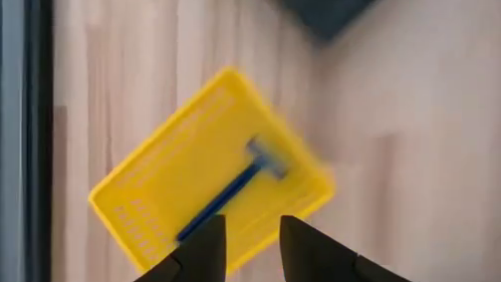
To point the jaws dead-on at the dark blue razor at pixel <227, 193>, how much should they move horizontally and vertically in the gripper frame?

0.8 centimeters left, 5.3 centimeters down.

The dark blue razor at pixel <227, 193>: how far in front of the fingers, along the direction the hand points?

About 15.9 centimeters.

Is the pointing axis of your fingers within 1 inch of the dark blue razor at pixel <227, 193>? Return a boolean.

False

